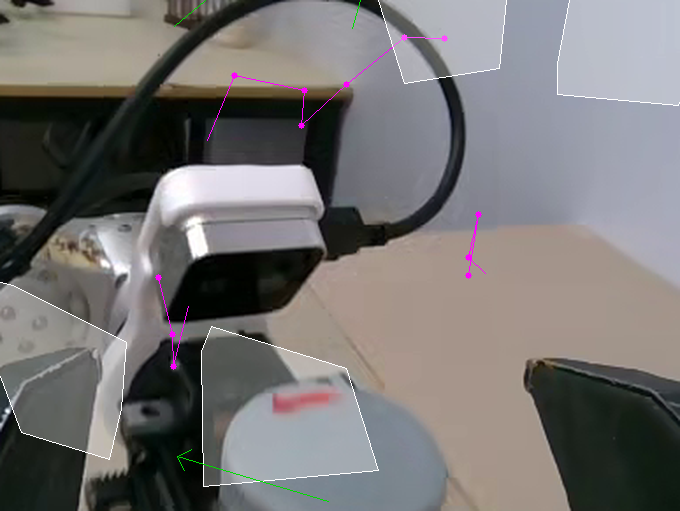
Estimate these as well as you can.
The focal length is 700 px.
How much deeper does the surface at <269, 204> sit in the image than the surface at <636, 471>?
Behind the surface at <636, 471>, at a greater camera distance, sits the surface at <269, 204>, by 10.5 centimeters.

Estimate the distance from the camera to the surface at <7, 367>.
The scene depth at the surface at <7, 367> is 8.1 centimeters.

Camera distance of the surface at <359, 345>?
The surface at <359, 345> is at a depth of 55.0 centimeters.

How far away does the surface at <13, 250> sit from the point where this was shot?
The surface at <13, 250> has a depth from the camera of 20.4 centimeters.

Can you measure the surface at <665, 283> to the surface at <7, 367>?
The direct distance between the surface at <665, 283> and the surface at <7, 367> works out to 77.4 centimeters.

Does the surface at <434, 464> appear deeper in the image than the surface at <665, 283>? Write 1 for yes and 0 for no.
0

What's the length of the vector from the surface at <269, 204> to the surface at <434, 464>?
Going straight from the surface at <269, 204> to the surface at <434, 464> covers 8.1 centimeters.

